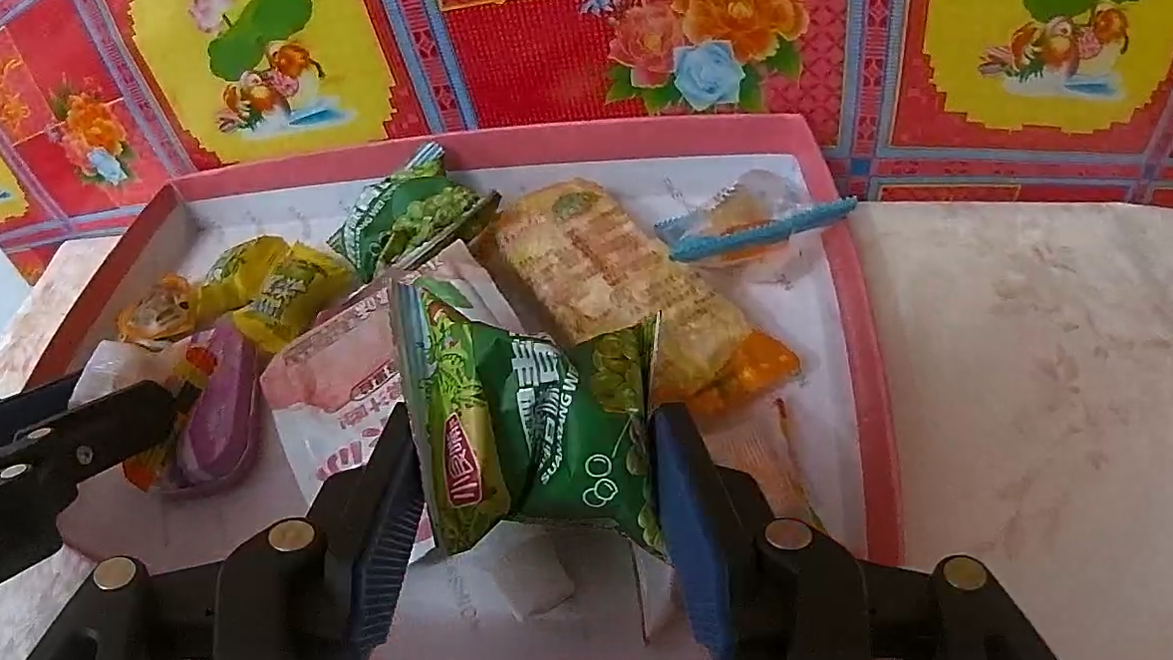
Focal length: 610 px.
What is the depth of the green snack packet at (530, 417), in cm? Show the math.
True size ≈ 4.2 cm
Opposite edges: (412, 421), (645, 415)
Size in pixels = √((645 − 412)² + (421 − 415)²) = 233 px
Depth = focal length × true size / size in pixels = 610 × 4.2 / 233 = 11.0 cm
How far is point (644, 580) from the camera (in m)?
0.121
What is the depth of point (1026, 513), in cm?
10.8
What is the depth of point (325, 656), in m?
0.062
